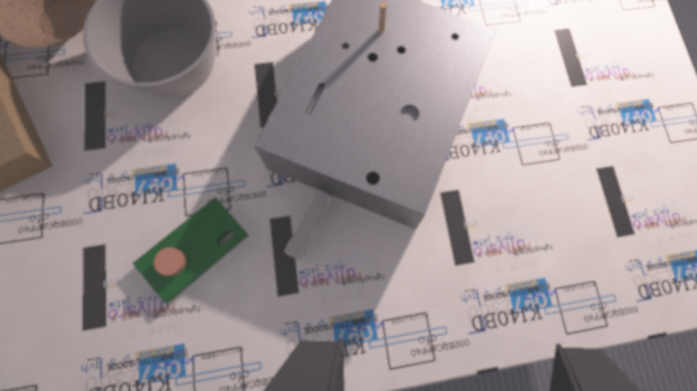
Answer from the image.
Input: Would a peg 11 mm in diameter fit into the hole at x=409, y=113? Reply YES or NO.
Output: YES
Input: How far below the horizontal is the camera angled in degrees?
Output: 76
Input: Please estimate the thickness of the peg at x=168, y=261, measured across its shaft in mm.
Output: 25
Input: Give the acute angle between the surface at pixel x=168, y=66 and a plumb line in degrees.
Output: 90
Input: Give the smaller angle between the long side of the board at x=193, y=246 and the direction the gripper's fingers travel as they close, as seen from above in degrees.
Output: 45
